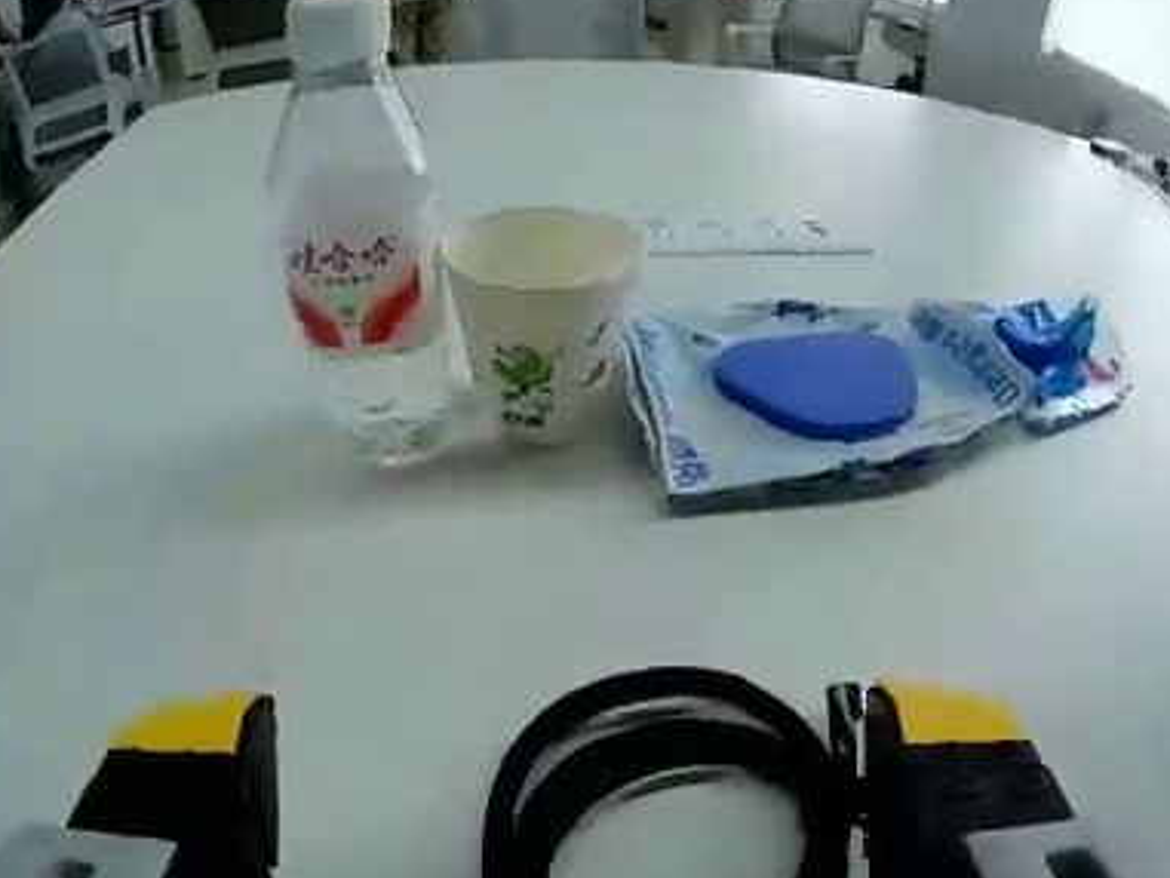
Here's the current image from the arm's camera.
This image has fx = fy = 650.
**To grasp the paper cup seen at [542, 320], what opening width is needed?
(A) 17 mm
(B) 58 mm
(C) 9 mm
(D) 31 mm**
(B)

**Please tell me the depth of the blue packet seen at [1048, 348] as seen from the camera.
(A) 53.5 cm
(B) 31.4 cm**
(B)

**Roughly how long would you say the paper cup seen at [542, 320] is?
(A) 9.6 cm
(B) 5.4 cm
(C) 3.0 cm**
(A)

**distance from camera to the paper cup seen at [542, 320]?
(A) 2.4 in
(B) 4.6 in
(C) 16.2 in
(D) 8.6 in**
(D)

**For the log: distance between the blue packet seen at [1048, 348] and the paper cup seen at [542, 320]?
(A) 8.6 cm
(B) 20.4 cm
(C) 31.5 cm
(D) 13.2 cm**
(C)

